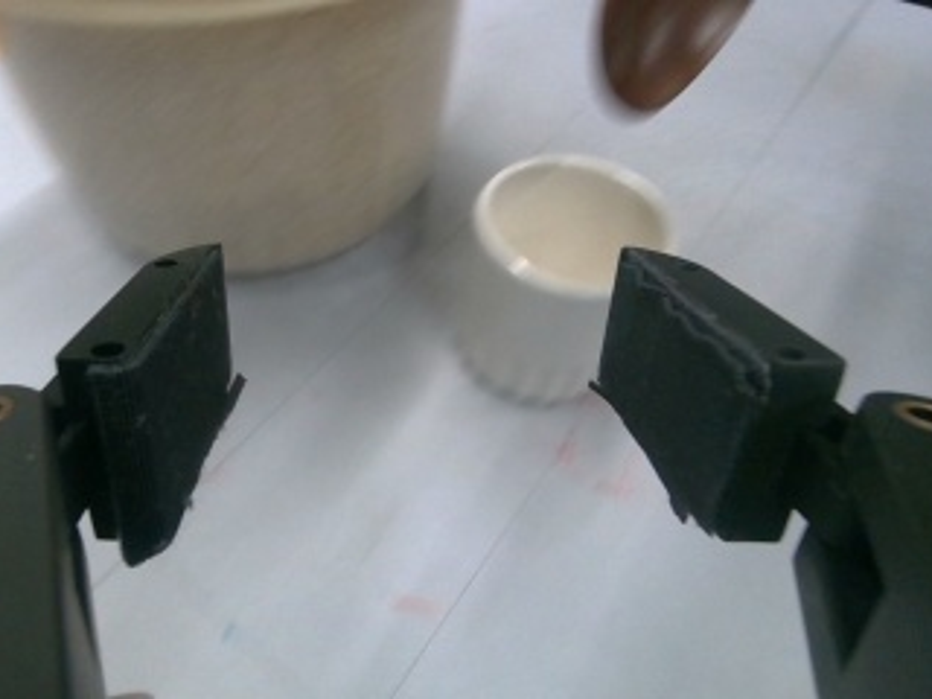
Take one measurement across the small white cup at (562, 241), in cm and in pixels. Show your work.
Real size ≈ 8.7 cm
Opposite edges: (480, 377), (611, 163)
Size in the image = √((611 − 480)² + (377 − 163)²) = 251 px
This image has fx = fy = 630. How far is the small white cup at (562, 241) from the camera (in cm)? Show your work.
Distance from the camera = focal length × real size ÷ size in the image = 630 × 8.7 ÷ 251 = 21.8 cm
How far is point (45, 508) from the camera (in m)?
0.060
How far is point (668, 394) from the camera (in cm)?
9.7
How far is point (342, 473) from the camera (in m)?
0.225
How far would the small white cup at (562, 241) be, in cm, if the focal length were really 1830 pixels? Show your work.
Distance from the camera = focal length × real size ÷ size in the image = 1830 × 8.7 ÷ 251 = 63.4 cm
